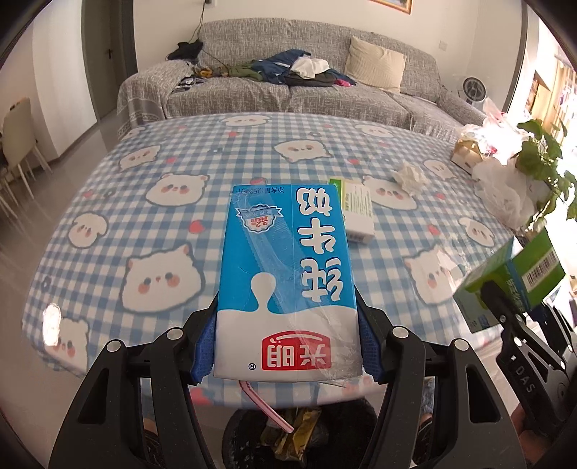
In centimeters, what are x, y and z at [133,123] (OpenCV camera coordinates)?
(-81.1, -58.7, 84.7)

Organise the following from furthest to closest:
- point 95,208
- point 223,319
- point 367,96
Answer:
point 367,96 > point 95,208 > point 223,319

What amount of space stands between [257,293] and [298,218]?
4.5 cm

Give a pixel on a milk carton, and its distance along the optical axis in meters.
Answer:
[288, 285], 0.099 meters

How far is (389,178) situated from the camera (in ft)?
1.221

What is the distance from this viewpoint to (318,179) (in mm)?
346

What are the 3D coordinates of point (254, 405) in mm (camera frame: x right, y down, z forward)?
(-29, 147, 149)

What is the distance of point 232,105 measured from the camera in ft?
2.988

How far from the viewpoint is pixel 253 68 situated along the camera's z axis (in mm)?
1019

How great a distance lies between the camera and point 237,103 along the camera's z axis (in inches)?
35.81

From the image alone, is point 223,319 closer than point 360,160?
Yes

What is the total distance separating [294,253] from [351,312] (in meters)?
0.039

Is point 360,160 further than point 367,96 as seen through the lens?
No

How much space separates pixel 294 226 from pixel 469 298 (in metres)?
0.177

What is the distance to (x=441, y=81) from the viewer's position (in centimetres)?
130.7

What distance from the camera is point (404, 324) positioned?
0.663 ft

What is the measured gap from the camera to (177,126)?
0.469 metres

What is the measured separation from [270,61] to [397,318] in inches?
54.73
